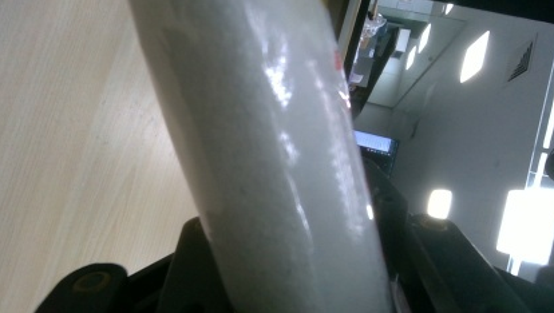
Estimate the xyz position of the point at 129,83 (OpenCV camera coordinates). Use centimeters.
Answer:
(-12.6, -6.2, 24.7)

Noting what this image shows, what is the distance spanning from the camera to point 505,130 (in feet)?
8.584

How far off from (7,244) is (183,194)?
0.766 ft

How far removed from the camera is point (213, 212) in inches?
2.25

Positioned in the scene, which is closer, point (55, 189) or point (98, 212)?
point (55, 189)

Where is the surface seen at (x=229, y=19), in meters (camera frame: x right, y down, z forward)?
(-0.008, -0.022, 0.048)

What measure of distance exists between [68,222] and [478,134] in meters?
3.438

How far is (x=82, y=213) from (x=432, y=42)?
13.712ft

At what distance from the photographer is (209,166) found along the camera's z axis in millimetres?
54

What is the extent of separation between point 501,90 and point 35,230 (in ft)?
11.458

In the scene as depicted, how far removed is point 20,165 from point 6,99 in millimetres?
41

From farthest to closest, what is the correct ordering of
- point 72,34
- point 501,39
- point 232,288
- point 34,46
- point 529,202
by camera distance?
point 501,39 > point 529,202 > point 72,34 > point 34,46 > point 232,288

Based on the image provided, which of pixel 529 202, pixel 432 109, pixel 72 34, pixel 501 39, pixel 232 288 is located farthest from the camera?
pixel 432 109

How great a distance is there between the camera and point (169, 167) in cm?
35.0

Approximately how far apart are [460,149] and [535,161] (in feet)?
2.555

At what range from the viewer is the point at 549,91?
2.328 meters

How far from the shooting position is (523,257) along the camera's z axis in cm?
223.2

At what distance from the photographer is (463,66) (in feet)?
10.666

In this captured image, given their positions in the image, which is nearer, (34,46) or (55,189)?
(34,46)

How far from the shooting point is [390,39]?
129.24 inches

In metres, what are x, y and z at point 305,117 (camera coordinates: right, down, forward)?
(0.005, -0.007, 0.054)

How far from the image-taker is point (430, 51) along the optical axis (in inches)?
141.31

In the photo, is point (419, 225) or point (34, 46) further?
point (34, 46)
